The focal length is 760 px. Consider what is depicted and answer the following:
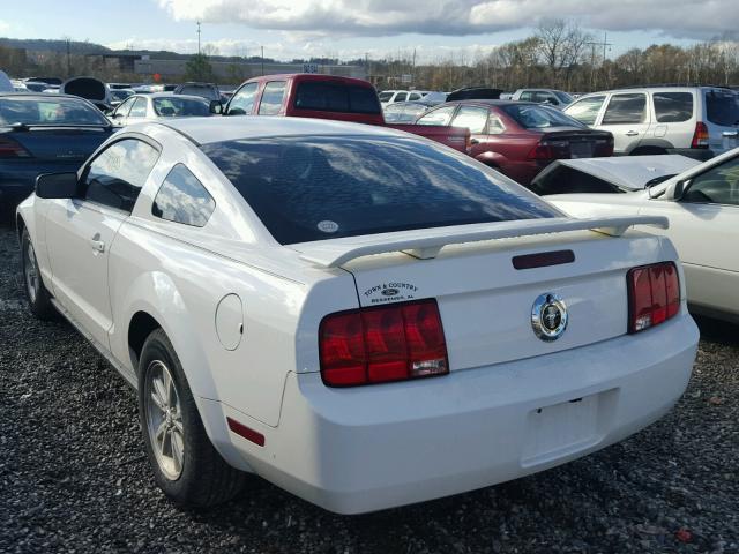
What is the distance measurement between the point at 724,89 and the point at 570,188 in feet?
21.9

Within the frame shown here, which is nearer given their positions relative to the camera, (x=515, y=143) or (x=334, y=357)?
(x=334, y=357)

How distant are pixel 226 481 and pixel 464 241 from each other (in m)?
1.28

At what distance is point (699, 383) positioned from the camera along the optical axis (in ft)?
14.3

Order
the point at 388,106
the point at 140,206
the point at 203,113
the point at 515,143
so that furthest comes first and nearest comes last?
the point at 388,106 → the point at 203,113 → the point at 515,143 → the point at 140,206

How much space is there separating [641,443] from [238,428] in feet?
6.65

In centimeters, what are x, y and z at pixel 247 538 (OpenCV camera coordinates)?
(-45, 96, 281)

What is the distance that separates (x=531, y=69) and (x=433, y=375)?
198 feet

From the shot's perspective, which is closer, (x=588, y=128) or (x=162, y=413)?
(x=162, y=413)

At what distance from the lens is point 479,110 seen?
11.3 metres

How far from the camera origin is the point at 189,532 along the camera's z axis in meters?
2.85

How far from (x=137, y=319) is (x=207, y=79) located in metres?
69.5

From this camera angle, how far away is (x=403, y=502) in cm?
237

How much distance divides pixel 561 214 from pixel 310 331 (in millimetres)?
1631

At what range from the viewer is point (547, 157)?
10195 mm

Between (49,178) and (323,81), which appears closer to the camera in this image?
(49,178)

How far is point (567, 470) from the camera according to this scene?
131 inches

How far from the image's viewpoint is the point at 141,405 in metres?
3.25

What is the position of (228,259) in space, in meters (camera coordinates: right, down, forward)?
(-0.50, -0.06, 2.73)

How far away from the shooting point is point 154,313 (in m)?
2.98

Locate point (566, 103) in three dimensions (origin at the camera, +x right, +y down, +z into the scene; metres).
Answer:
(7.30, -6.44, 28.34)

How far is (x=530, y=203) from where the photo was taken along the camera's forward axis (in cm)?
346

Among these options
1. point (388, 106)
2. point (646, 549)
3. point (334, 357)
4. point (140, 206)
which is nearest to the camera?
point (334, 357)
